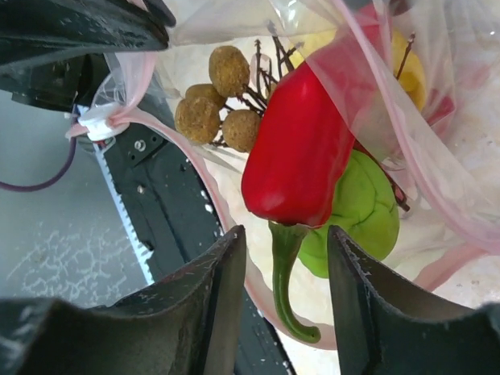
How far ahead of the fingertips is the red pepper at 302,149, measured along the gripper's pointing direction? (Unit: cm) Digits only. 2.4
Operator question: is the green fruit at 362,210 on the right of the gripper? Yes.
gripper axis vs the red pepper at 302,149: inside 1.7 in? Yes.
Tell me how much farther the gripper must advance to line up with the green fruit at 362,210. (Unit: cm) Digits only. 2.1
